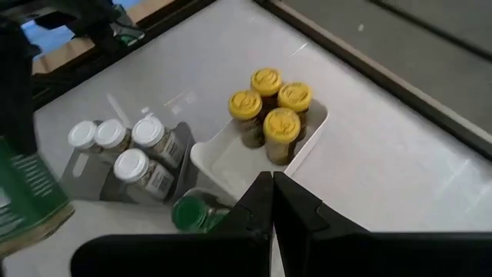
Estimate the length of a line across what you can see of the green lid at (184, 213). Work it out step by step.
True span ≈ 4.4 cm
Endpoints: (172, 213), (206, 213)
Apparent span = 206 − 172 = 34 px
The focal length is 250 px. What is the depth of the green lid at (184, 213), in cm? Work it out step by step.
Distance from the camera = focal length × true span ÷ apparent span = 250 × 4.4 ÷ 34 = 32.4 cm
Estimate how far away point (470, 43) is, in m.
1.534
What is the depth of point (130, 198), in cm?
44.5
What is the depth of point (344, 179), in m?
0.409
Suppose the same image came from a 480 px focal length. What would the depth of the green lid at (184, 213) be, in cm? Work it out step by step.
Distance from the camera = focal length × true span ÷ apparent span = 480 × 4.4 ÷ 34 = 62.1 cm
